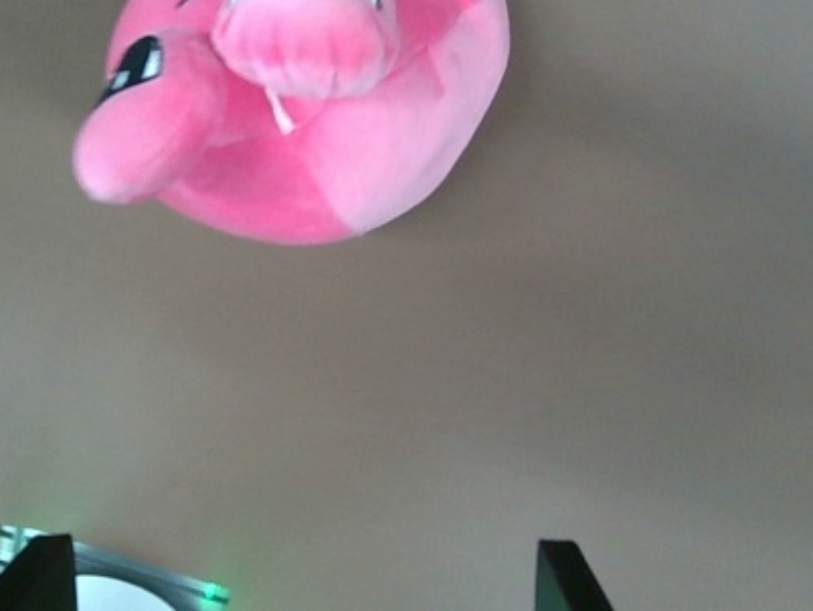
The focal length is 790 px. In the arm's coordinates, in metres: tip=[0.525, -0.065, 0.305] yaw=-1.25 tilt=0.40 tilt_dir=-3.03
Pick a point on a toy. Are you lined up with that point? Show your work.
Toy: pixel (306, 65)
Where the gripper would land: (372, 213)
Error right in the picture ≈ -0.014 m
Error up in the picture ≈ 0.074 m
Picture right, in the arm's axes = (cos(yaw), sin(yaw)) = (cos(-1.25), sin(-1.25)) = (0.315, -0.949)
Picture up, in the arm's axes = (-sin(yaw), cos(yaw)) = (0.949, 0.315)
Move = error right · picture right + error up · picture up = -0.014 · (0.315, -0.949) + 0.074 · (0.949, 0.315) = (0.066, 0.037) m
Goal = tip + move = (0.525, -0.065) + (0.066, 0.037) = (0.591, -0.028) m
Distance to move = √(0.066² + 0.037²) = 0.076 m
Lined up (within 0.02 m)? 0.076 ≥ 0.02, so no
